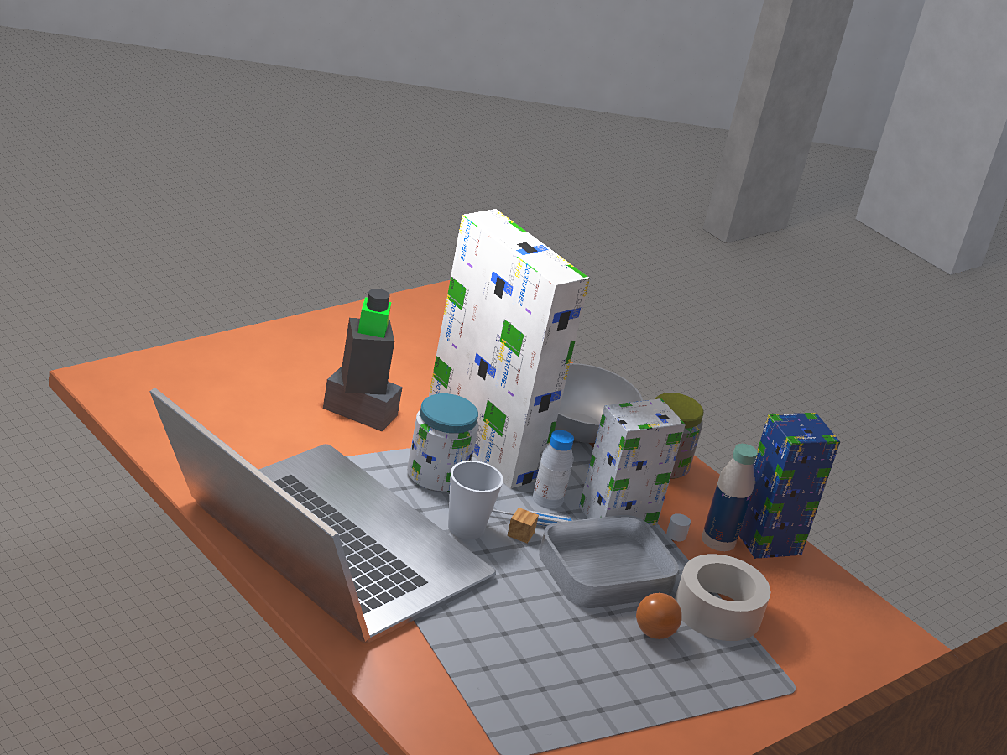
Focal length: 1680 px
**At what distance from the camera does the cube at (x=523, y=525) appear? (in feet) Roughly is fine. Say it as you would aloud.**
seven feet

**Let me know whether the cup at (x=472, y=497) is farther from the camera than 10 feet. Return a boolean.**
false

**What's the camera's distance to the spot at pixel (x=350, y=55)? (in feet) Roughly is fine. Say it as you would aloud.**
seventeen feet

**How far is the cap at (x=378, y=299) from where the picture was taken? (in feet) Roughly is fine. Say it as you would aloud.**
seven feet

